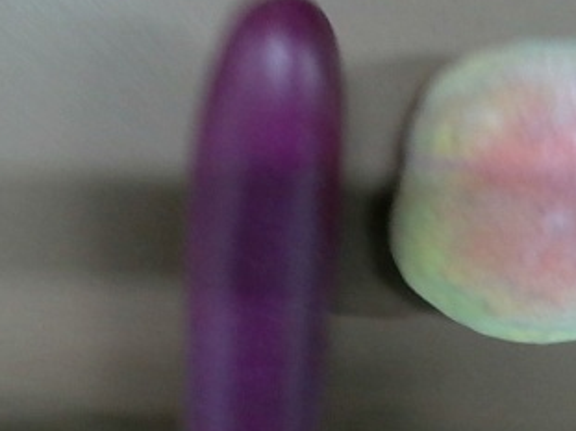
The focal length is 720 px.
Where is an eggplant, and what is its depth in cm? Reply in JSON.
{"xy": [263, 335], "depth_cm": 17.7}
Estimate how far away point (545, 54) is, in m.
0.179
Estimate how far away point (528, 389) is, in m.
0.238
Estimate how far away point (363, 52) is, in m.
0.202
